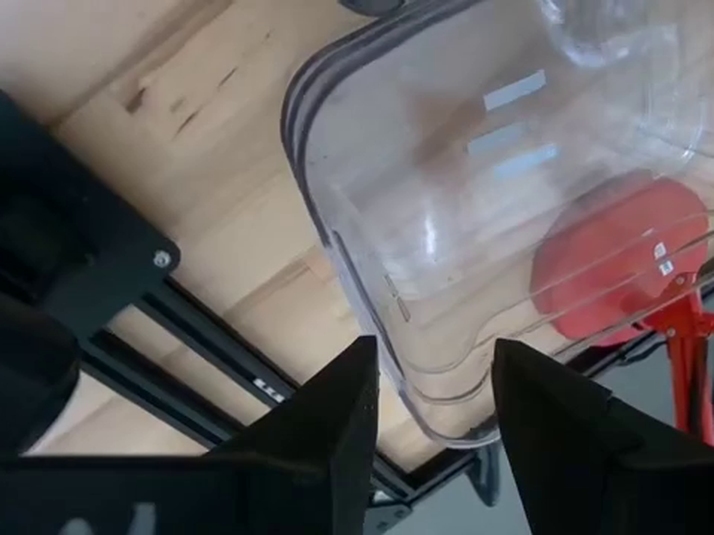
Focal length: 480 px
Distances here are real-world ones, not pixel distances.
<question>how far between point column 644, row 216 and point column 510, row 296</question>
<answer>11.5cm</answer>
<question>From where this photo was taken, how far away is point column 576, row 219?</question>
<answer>35.0cm</answer>
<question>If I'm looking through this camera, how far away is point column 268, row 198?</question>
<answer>29.4cm</answer>
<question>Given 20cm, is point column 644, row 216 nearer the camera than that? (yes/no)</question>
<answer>No</answer>
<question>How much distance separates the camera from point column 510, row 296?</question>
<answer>37.7cm</answer>
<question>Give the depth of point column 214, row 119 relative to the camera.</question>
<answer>26.7cm</answer>
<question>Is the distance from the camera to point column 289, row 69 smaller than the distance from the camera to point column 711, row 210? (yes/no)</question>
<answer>Yes</answer>
